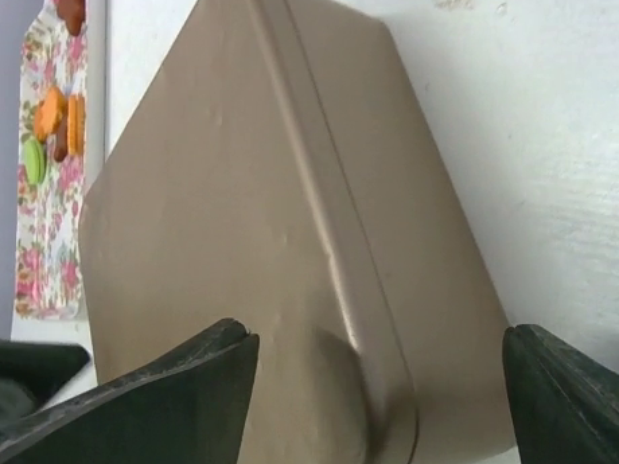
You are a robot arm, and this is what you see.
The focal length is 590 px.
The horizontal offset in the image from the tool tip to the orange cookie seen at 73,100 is 247 millimeters left.
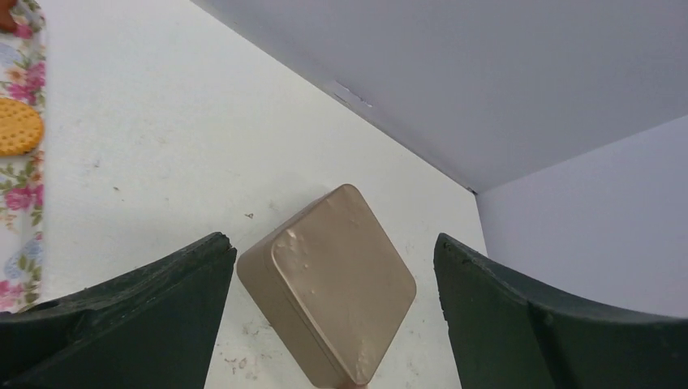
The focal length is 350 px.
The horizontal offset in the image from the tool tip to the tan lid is 2 millimeters right.
